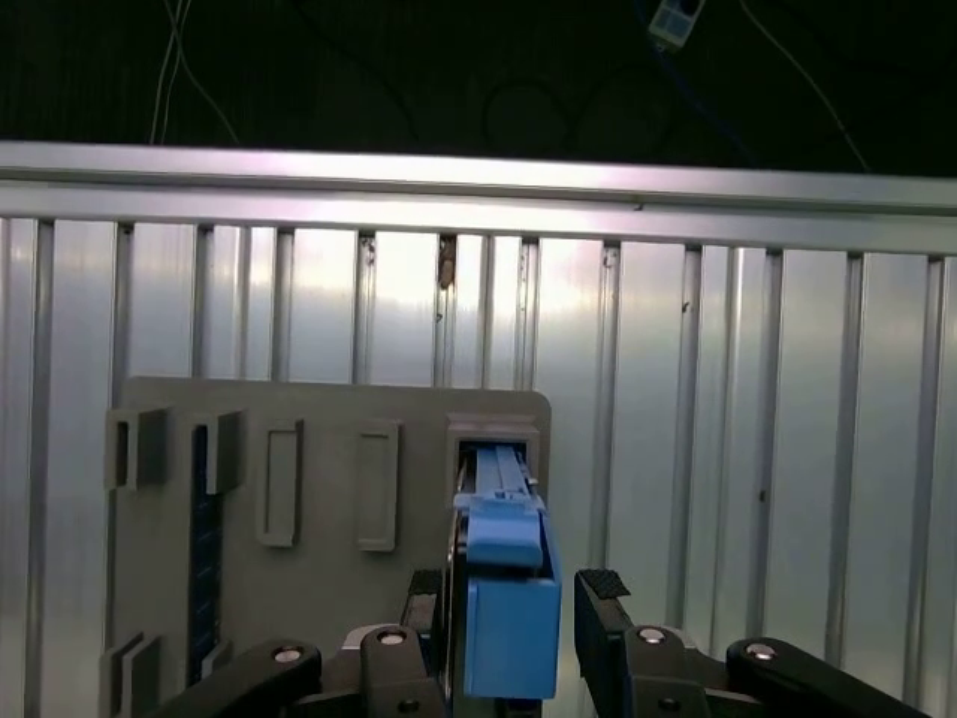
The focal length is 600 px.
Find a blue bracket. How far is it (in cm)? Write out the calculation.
Pixel: (513, 605)
Edges: (469, 575), (558, 570)
Size in the image = √((558 − 469)² + (575 − 570)²) = 89 px
Physical size ≈ 2.0 cm
Distance from the camera = focal length × physical size / size in the image = 600 × 2.0 / 89 = 13.5 cm
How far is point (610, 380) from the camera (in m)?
0.29
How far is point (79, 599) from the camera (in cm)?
29.4
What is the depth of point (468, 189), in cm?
29.0
